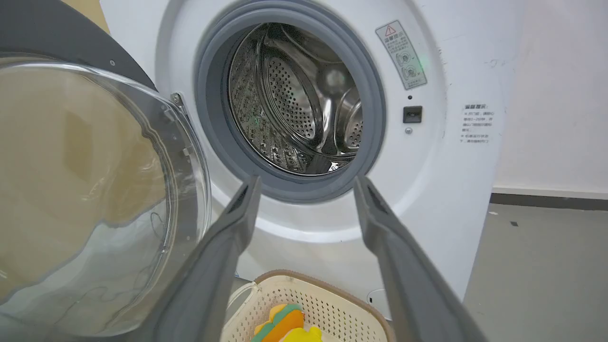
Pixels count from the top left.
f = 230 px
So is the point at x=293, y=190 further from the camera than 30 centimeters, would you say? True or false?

True.

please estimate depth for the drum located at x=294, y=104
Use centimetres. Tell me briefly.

Estimated at 73.5 centimeters.

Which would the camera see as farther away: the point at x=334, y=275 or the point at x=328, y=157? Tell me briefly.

The point at x=328, y=157 is more distant.

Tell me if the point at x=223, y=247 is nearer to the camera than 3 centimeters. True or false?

False.

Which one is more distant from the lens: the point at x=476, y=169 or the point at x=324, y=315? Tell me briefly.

That's the point at x=324, y=315.

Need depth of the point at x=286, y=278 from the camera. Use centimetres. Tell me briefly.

Its depth is about 51.1 centimeters.

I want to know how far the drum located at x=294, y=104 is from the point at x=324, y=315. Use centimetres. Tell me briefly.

About 57.9 centimeters.

